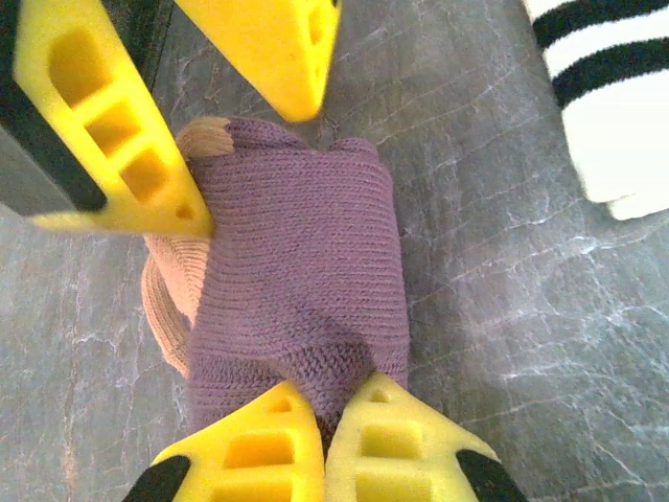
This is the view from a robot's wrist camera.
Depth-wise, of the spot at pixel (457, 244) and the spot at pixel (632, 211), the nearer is the spot at pixel (632, 211).
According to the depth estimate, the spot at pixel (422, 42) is 0.138 m from the camera.
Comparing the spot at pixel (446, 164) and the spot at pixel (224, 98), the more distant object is the spot at pixel (224, 98).
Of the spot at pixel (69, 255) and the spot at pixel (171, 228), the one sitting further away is the spot at pixel (69, 255).
